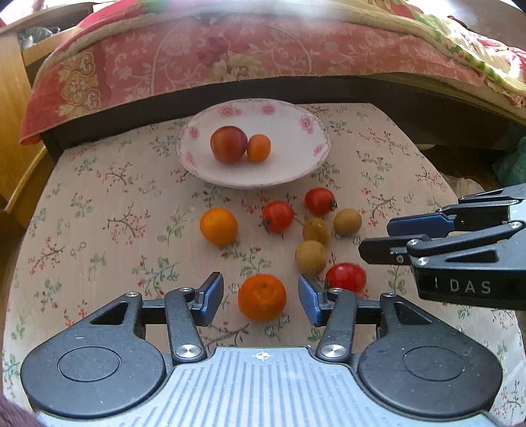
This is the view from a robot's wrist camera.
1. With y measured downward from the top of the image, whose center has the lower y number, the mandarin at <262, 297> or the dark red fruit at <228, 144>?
The dark red fruit
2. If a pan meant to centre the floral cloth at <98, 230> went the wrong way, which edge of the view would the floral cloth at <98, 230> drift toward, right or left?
Left
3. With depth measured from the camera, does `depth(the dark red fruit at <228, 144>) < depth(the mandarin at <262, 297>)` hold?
No
